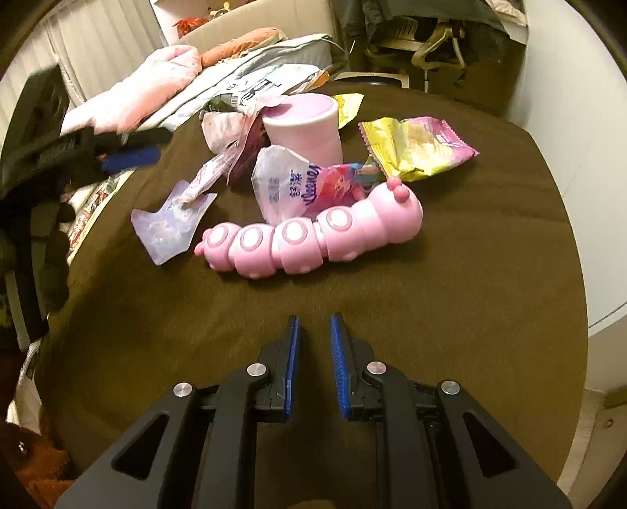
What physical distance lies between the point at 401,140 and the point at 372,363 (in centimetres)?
14.6

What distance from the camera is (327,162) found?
0.148m

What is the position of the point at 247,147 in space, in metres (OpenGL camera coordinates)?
(-0.051, 0.089, -0.166)

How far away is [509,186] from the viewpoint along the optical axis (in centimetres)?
16.3

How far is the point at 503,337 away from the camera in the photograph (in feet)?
0.352

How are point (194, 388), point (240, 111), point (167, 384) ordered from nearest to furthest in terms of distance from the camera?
1. point (194, 388)
2. point (167, 384)
3. point (240, 111)

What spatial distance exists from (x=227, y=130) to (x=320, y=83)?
10.4 cm

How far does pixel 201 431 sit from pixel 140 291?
143mm

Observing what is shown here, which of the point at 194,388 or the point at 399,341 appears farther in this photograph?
the point at 399,341

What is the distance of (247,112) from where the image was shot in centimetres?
15.4

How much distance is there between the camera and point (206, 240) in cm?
14.1

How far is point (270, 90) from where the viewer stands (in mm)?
157

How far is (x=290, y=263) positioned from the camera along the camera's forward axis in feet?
0.433

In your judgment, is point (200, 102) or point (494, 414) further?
point (200, 102)

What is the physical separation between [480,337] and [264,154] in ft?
0.539

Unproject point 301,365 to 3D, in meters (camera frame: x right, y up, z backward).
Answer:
(-0.007, -0.054, -0.120)

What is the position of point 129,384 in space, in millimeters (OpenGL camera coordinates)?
(-132, -87, -119)

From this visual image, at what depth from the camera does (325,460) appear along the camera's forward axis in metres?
0.092

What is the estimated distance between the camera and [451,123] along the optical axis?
21.9 cm

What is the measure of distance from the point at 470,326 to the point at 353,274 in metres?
0.078

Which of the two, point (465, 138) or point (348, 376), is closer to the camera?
point (348, 376)

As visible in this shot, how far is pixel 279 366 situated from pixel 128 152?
170 millimetres

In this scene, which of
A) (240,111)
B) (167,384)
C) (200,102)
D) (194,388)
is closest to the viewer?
(194,388)
